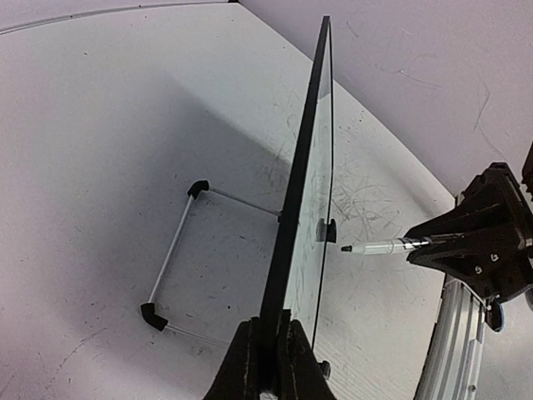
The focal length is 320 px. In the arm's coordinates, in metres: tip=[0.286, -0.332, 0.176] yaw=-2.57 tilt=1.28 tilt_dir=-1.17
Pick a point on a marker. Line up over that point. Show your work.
Marker: at (397, 245)
Going straight down, the gripper lands at: (166, 379)
Gap right in the image ≈ 0.105 m
Gap up in the image ≈ 0.074 m
Image right, in the arm's axes = (cos(yaw), sin(yaw)) = (cos(-2.57), sin(-2.57)) = (-0.841, -0.541)
Image up, in the arm's axes = (-sin(yaw), cos(yaw)) = (0.541, -0.841)
Move = gap right · image right + gap up · image up = 0.105 · (-0.841, -0.541) + 0.074 · (0.541, -0.841) = (-0.048, -0.119) m
Goal = tip + move = (0.286, -0.332) + (-0.048, -0.119) = (0.238, -0.451) m
Distance to move = √((-0.048)² + (-0.119)²) = 0.128 m
Lined up before the move (within 0.02 m)? 0.128 ≥ 0.02, so no
